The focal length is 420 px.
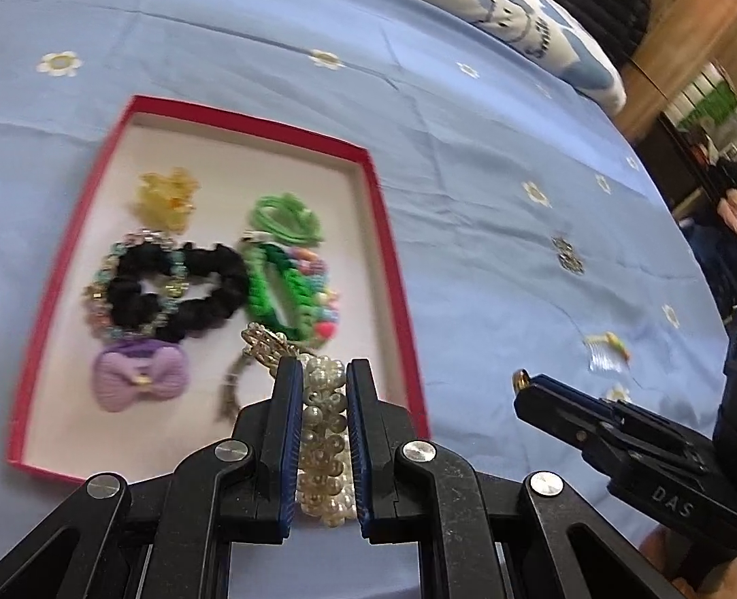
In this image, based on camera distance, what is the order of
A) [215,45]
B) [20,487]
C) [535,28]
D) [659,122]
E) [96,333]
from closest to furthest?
[20,487]
[96,333]
[215,45]
[535,28]
[659,122]

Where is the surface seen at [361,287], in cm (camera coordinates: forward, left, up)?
(30.3, 0.5, 0.9)

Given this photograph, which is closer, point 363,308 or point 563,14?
point 363,308

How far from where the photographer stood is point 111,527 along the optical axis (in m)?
0.05

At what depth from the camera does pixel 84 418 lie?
16.8 cm

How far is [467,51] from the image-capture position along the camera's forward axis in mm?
740

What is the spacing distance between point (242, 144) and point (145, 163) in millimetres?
87

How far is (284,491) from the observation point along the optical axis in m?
0.07

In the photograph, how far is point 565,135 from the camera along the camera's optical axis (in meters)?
0.75

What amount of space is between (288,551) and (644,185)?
1.10 meters

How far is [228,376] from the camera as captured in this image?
0.724 feet

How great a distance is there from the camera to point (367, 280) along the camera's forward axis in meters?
0.31

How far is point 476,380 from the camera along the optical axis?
1.014 feet

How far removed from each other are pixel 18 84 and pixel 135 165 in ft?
0.54

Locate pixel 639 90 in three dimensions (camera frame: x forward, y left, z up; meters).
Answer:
(1.773, -1.556, 1.099)

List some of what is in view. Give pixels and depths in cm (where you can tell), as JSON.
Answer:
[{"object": "purple bow", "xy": [140, 374], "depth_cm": 18.4}, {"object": "pearl bracelet", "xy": [324, 443]}, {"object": "red-rimmed box", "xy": [388, 251], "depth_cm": 30.4}, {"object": "yellow ornament", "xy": [608, 350], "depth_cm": 40.9}, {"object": "silver sparkly brooch", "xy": [568, 251], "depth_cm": 49.6}, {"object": "green beaded bracelet", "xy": [291, 286]}]

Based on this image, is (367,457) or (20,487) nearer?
(367,457)

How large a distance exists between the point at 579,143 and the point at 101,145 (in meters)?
0.87
